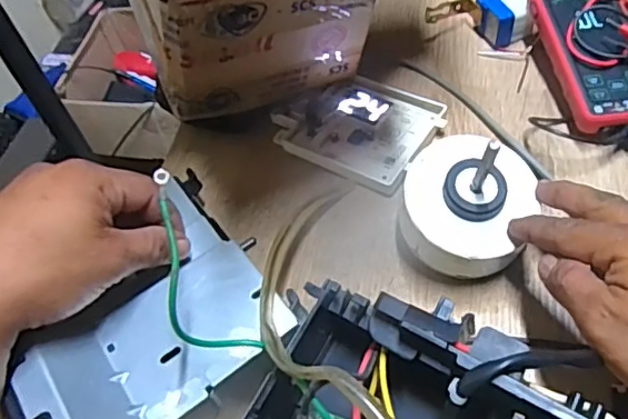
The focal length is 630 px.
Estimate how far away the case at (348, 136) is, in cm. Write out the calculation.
Opposite edges: (274, 113), (409, 165)
True size ≈ 12.1 cm
Apparent size = √((409 - 274)² + (165 - 113)²) = 145 px
Depth = focal length · true size / apparent size = 630 · 12.1 / 145 = 52.6 cm
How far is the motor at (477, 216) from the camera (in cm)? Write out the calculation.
Opposite edges: (466, 134), (466, 281)
True size ≈ 9.5 cm
Apparent size = 281 - 134 = 147 px
Depth = focal length · true size / apparent size = 630 · 9.5 / 147 = 40.7 cm
